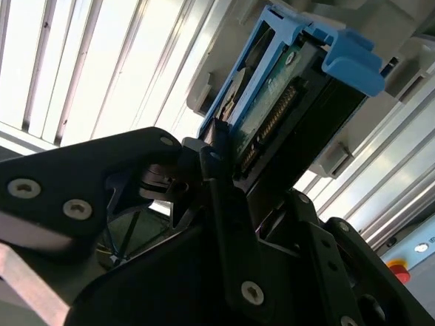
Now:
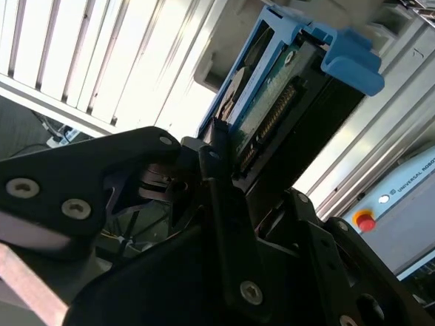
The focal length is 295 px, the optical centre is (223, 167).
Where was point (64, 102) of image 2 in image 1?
[26, 131]
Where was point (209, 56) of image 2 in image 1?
[207, 75]
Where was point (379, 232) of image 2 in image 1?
[413, 282]
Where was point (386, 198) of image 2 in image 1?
[424, 247]
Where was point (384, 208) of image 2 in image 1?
[421, 257]
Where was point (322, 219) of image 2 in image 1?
hidden
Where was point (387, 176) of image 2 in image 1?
[426, 220]
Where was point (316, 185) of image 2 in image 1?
hidden
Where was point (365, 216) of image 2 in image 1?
[397, 268]
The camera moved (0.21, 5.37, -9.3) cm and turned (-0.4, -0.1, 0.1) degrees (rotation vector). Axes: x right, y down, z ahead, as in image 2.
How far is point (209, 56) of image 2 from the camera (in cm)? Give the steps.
In image 1: (207, 75)
Lens distortion: small
Without the rotation = (207, 75) rotated by (0.4, 0.1, -0.1) degrees = (207, 73)
Parallax in y = 73 - 56 = 17 px
Pixels from centre = 73 - 167 = -94 px
Depth = (focal length * move down - pixels from centre * move ahead) / parallax = (295 * 5.37 - (-94) * (-9.3)) / 17 = (1584.15 - 874.2) / 17 = 709.95 / 17 = 41.8 cm
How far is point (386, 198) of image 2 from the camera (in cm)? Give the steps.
In image 1: (424, 247)
Lens distortion: small
Without the rotation = (424, 247) rotated by (0.4, 0.1, -0.1) degrees = (425, 245)
Parallax in y = 245 - 198 = 47 px
Pixels from centre = 245 - 167 = 78 px
Depth = (focal length * move down - pixels from centre * move ahead) / parallax = (295 * 5.37 - 78 * (-9.3)) / 47 = (1584.15 - (-725.4)) / 47 = 2309.55 / 47 = 49.1 cm
